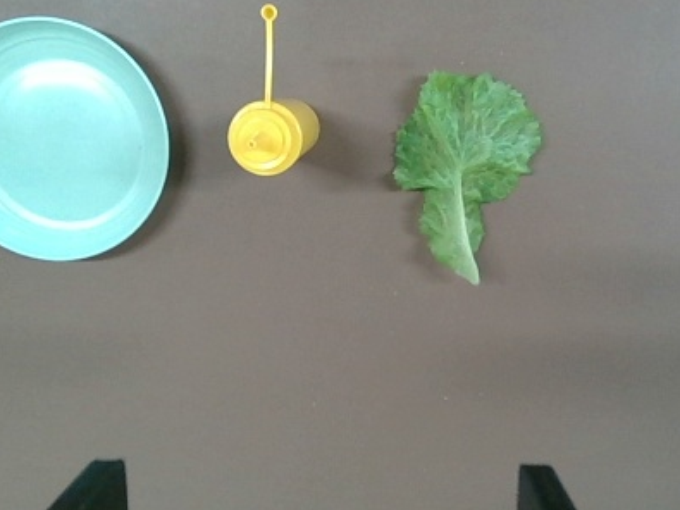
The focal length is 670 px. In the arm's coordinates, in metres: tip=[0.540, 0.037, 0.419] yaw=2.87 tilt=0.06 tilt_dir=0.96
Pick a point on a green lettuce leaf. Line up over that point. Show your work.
Green lettuce leaf: at (469, 140)
Where the gripper would land: (364, 224)
Gap right in the image ~ 0.087 m
Gap up in the image ~ 0.072 m
Image right, in the arm's axes = (cos(yaw), sin(yaw)) = (cos(2.87), sin(2.87)) = (-0.963, 0.268)
Image up, in the arm's axes = (-sin(yaw), cos(yaw)) = (-0.268, -0.963)
Move = gap right * image right + gap up * image up = 0.087 * (-0.963, 0.268) + 0.072 * (-0.268, -0.963) = (-0.103, -0.046) m
Target = tip + move = (0.540, 0.037) + (-0.103, -0.046) = (0.437, -0.009) m
Distance to move = sqrt((-0.103)**2 + (-0.046)**2) = 0.113 m
Lined up already (within 0.02 m)? 0.113 >= 0.02, so no
